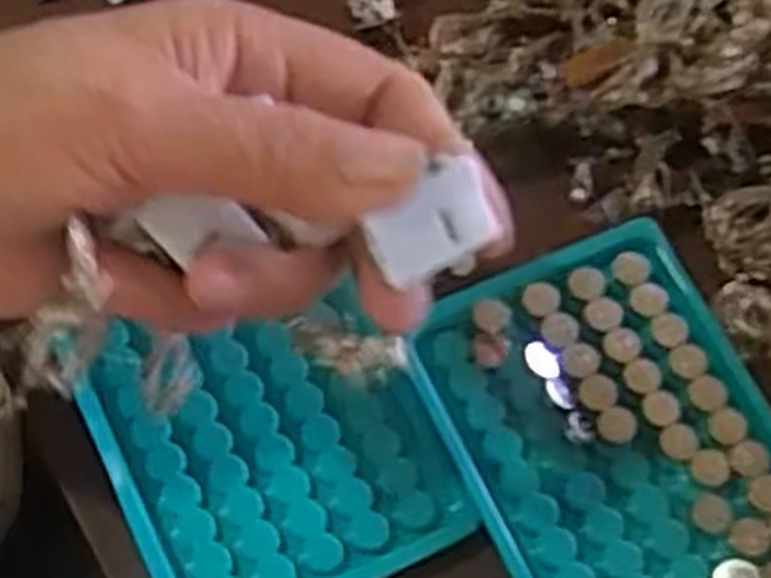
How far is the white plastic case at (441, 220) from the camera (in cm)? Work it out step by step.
Edge pixels: (368, 249), (491, 187)
Actual span ≈ 3.0 cm
Apparent span = sqrt((491 - 368)^2 + (249 - 187)^2) = 138 px
Focal length ≈ 1110 px
Depth = focal length * actual span / apparent span = 1110 * 3.0 / 138 = 24.1 cm
